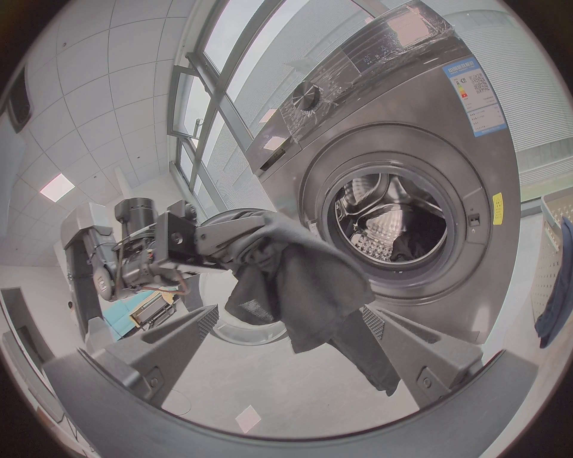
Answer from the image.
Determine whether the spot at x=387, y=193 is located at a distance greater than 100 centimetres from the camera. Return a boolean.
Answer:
False
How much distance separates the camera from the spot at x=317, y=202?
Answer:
39.4 centimetres
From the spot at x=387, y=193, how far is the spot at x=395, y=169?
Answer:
32.5 centimetres
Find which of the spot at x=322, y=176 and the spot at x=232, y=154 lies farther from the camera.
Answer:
The spot at x=232, y=154
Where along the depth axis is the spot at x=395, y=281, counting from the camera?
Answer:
34.1 centimetres
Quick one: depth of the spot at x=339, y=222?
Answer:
47.2 centimetres
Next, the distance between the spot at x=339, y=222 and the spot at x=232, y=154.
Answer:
174.2 centimetres
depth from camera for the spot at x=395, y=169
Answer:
22.5 centimetres
